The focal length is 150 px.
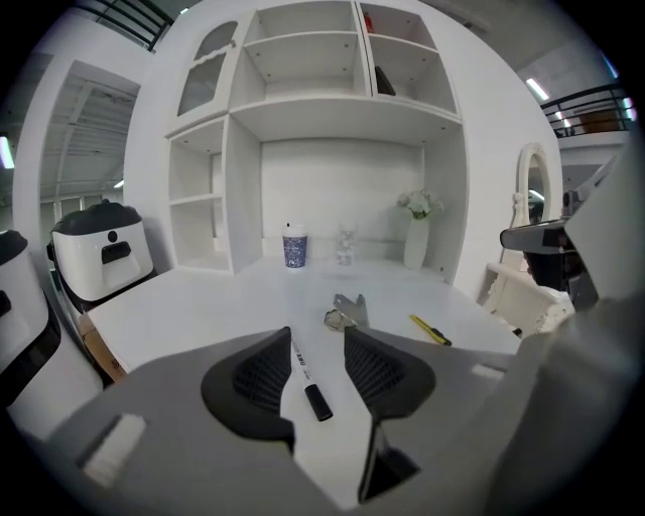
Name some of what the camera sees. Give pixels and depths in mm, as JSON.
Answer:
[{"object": "marker", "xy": [304, 378], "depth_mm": 158}]

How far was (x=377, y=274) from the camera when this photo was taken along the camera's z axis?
0.457 metres

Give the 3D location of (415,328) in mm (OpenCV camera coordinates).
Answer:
(182, 136, 236)

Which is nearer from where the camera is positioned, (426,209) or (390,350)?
(390,350)

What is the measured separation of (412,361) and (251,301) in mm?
335

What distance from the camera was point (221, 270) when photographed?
450 millimetres

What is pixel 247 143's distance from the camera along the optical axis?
0.442 m

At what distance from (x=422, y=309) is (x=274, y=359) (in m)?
0.340

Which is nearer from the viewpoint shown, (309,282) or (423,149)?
(309,282)

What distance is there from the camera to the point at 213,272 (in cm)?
45.1

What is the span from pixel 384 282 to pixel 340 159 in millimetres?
494

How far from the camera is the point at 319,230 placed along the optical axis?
63.4cm

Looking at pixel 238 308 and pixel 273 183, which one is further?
pixel 273 183

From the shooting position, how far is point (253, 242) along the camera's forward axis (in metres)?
0.569

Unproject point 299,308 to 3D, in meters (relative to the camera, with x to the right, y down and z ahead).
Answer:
(-0.036, 0.112, 0.302)

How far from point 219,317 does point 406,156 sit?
0.817m

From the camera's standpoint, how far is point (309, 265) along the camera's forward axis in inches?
21.29

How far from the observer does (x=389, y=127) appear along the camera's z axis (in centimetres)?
39.5
